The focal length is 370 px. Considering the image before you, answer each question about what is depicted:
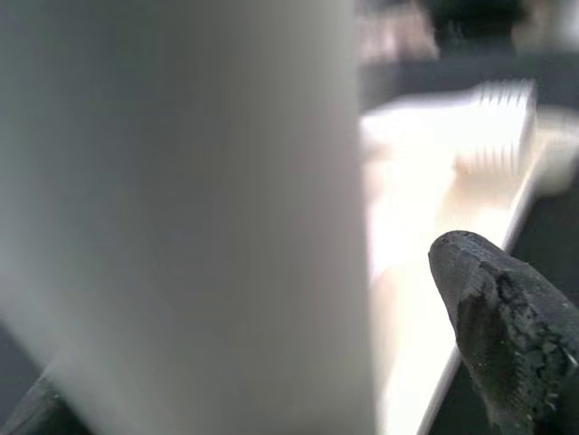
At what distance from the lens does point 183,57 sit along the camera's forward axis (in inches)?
1.84

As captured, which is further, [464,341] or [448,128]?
[448,128]

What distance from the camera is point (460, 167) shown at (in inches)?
10.40

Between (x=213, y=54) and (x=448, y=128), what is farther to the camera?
(x=448, y=128)

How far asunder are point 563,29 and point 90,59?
0.972 meters

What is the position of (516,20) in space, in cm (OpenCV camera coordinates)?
(51.0, -42.9, 82.4)

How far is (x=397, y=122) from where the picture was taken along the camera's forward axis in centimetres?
28.3

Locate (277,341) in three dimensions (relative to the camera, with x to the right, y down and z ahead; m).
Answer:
(-0.002, 0.021, 0.059)

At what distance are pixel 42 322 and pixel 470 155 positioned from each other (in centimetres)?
26.7

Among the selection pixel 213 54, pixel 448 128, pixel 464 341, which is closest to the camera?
pixel 213 54

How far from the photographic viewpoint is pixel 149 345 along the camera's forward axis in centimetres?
5.6

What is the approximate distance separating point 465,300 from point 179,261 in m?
0.052

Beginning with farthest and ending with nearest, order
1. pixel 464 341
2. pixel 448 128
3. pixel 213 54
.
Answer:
1. pixel 448 128
2. pixel 464 341
3. pixel 213 54

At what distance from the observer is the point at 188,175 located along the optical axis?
50 mm

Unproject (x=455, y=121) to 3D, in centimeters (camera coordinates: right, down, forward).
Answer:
(11.7, -6.3, 25.8)

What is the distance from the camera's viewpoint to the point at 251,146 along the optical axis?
0.052 m

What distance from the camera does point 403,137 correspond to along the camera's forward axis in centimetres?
28.2

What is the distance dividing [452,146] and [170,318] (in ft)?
0.838

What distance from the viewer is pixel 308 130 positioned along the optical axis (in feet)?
0.198

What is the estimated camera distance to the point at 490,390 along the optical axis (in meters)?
0.066

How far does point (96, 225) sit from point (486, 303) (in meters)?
0.064

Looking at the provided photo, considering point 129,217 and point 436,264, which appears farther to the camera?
point 436,264
